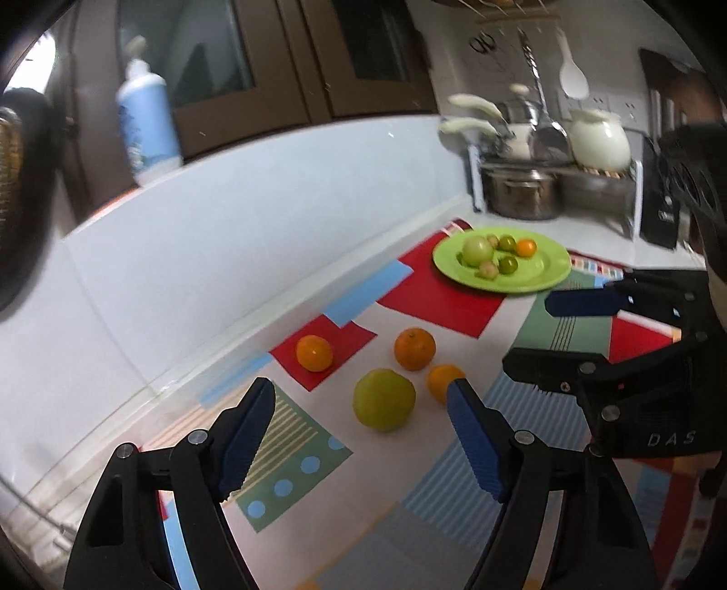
<question>Held up at the same distance, which would hide a smaller area of the wall behind it, the steel pot at column 528, row 195 or the big yellow-green fruit at column 385, row 396?</question>
<answer>The big yellow-green fruit.</answer>
<question>If the camera fired its flash, would the big yellow-green fruit at column 385, row 396 catch less of that light than the green fruit at column 478, row 250?</question>
<answer>No.</answer>
<question>Would it be wrong to call the steel pot at column 528, row 195 the smaller one compared with the big yellow-green fruit at column 385, row 396?</question>
<answer>Yes.</answer>
<question>To centre the steel pot at column 528, row 195 in view, should the wrist camera pan right or left?</question>
<answer>Right.</answer>
<question>With pixel columns counted from the left edge, is the green fruit at column 478, row 250's column minus the centre column negative or positive?</question>
<answer>Positive.</answer>
